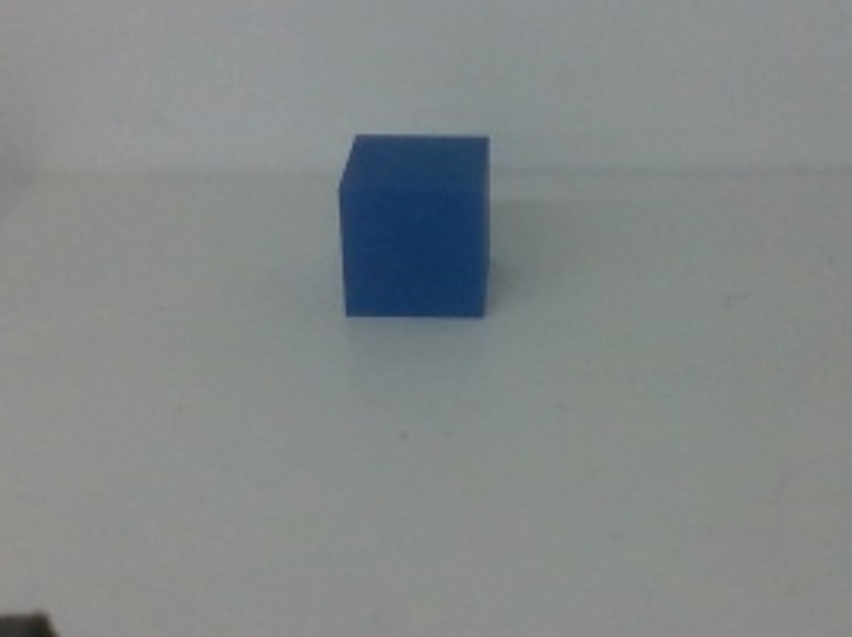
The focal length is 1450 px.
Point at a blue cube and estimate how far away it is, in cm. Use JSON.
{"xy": [417, 177], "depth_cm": 51.3}
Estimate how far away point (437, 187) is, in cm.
50.4
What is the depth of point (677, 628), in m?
0.381
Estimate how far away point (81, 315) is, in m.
0.545
